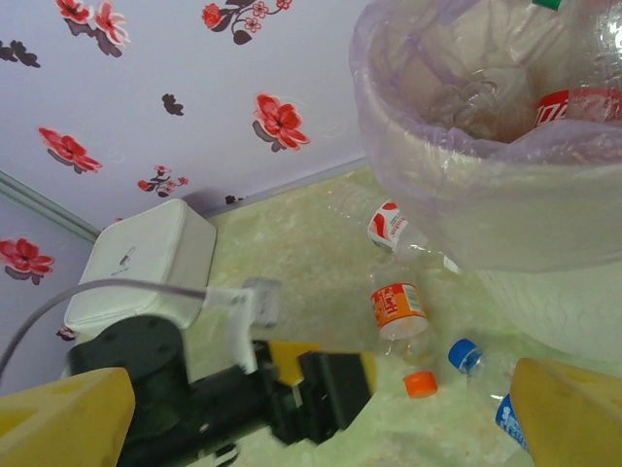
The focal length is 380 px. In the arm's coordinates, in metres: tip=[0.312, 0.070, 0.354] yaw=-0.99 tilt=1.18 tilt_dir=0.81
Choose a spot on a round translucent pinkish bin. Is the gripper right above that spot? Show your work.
Round translucent pinkish bin: at (457, 204)
Where the gripper would land: below the image
Gap right in the image ≈ 0.041 m
Gap up in the image ≈ 0.084 m
Image right, in the arm's axes = (cos(yaw), sin(yaw)) = (cos(-0.99), sin(-0.99)) = (0.549, -0.836)
Image up, in the arm's axes = (-sin(yaw), cos(yaw)) = (0.836, 0.549)
Move = gap right * image right + gap up * image up = 0.041 * (0.549, -0.836) + 0.084 * (0.836, 0.549) = (0.093, 0.012) m
Target = tip + move = (0.312, 0.070) + (0.093, 0.012) = (0.405, 0.082) m
Length of the move = sqrt(0.093^2 + 0.012^2) = 0.094 m
Lined up (within 0.02 m)? 0.094 >= 0.02, so no
